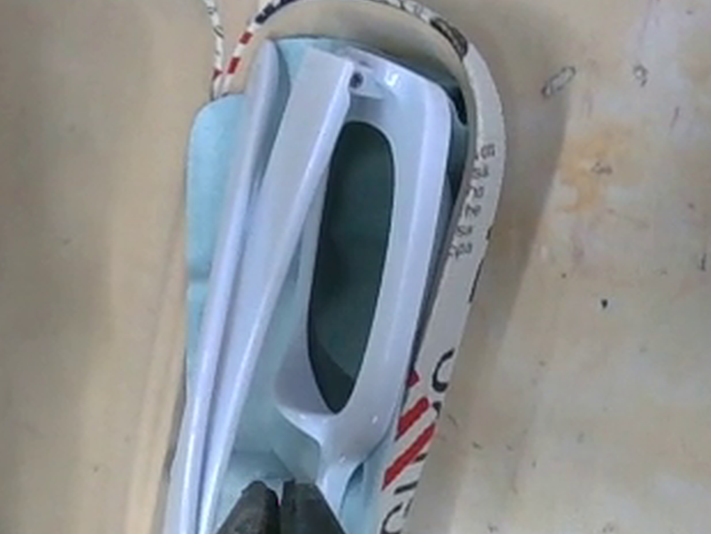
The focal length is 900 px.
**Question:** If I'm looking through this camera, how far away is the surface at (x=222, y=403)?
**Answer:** Roughly 14.4 centimetres from the viewpoint.

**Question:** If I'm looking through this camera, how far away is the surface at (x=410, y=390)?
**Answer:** Roughly 14.3 centimetres from the viewpoint.

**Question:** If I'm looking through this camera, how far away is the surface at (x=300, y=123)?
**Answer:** Roughly 13.7 centimetres from the viewpoint.

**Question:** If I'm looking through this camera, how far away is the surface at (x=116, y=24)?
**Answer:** Roughly 15.8 centimetres from the viewpoint.

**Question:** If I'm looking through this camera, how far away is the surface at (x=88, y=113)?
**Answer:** Roughly 16.3 centimetres from the viewpoint.

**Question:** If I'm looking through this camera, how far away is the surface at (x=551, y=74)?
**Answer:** Roughly 15.3 centimetres from the viewpoint.

